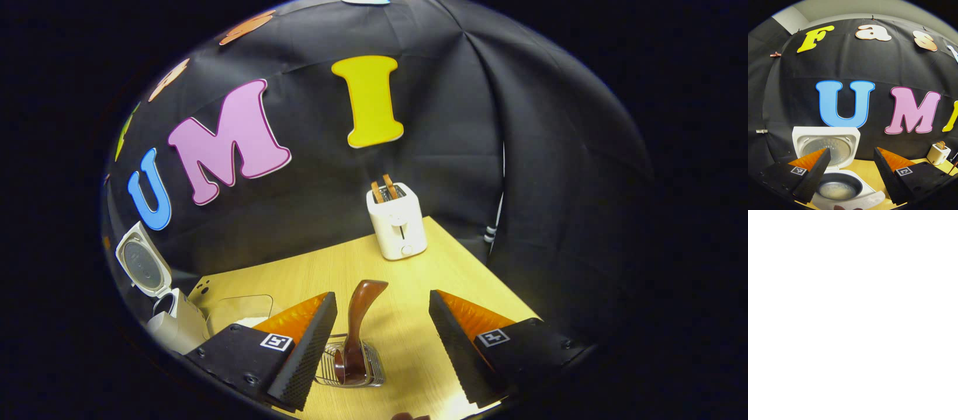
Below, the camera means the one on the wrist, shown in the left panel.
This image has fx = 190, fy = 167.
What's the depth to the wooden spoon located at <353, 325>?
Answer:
16.9 cm
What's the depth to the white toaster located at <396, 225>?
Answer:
42.0 cm
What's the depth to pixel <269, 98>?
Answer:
32.4 cm
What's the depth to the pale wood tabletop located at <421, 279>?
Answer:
39.5 cm
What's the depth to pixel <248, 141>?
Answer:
36.2 cm
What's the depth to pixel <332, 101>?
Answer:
38.4 cm
